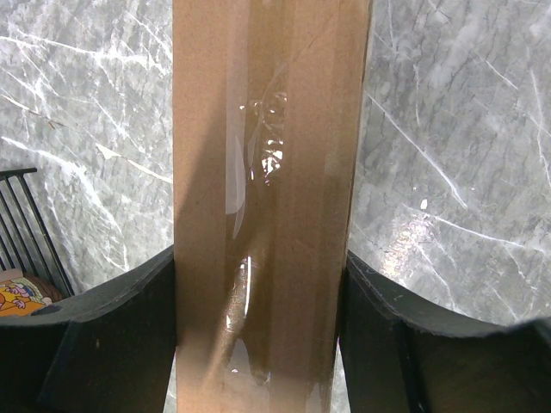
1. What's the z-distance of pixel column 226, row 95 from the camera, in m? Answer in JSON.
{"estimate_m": 0.105}
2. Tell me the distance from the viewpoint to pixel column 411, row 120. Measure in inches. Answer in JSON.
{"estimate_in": 10.4}
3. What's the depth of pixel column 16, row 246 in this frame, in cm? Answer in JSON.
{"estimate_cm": 37.4}
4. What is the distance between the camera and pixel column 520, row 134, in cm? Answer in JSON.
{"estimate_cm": 25.2}
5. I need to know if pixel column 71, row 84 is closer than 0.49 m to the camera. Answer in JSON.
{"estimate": true}
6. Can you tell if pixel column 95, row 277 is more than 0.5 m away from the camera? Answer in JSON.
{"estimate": false}
